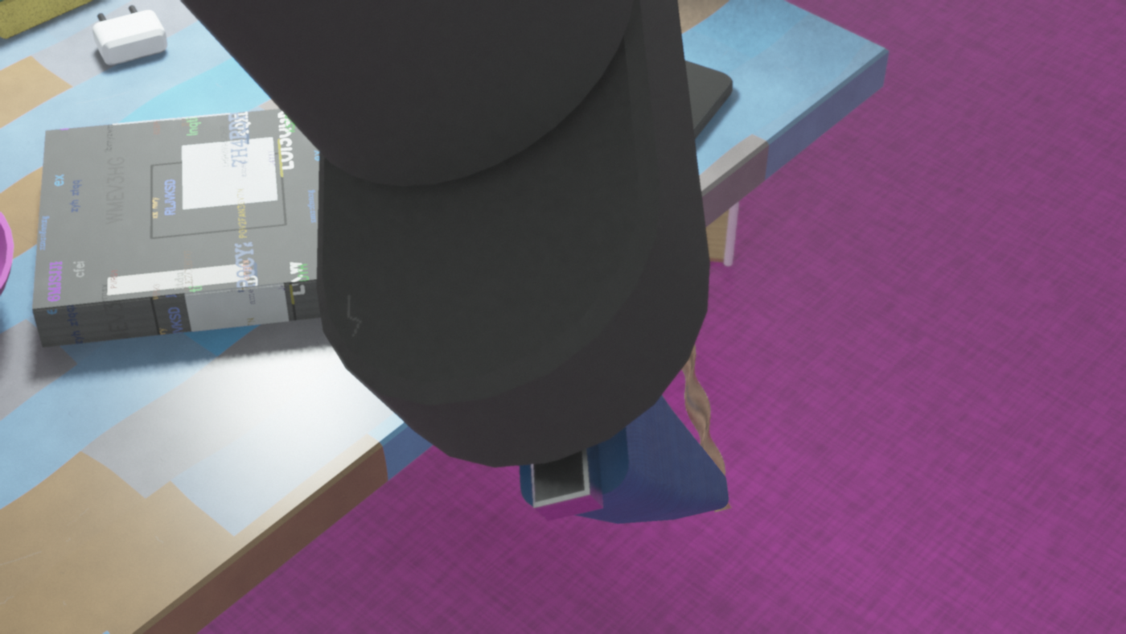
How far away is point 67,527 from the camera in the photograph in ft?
2.517

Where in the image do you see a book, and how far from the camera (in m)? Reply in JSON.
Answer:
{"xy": [175, 228], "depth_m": 0.872}

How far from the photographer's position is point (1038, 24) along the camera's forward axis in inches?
105.86

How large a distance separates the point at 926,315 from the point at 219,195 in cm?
148.1

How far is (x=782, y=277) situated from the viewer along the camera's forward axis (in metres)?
2.273

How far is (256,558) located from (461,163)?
56.2cm

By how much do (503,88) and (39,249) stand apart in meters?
0.681

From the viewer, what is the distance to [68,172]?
2.959 feet

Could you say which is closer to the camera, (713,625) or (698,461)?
(698,461)

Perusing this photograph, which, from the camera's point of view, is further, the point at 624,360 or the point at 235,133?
the point at 235,133

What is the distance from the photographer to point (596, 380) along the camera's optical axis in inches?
9.02

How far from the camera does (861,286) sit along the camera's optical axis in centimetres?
226.2

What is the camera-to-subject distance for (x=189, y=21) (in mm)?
1044

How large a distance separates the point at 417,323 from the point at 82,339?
650mm

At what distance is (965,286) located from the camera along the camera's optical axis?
7.428 ft

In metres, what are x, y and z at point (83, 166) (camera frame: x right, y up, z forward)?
(-0.250, 0.078, 0.905)

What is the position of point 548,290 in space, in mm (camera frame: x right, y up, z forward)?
(-2, 4, 227)

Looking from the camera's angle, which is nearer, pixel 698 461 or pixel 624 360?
pixel 624 360
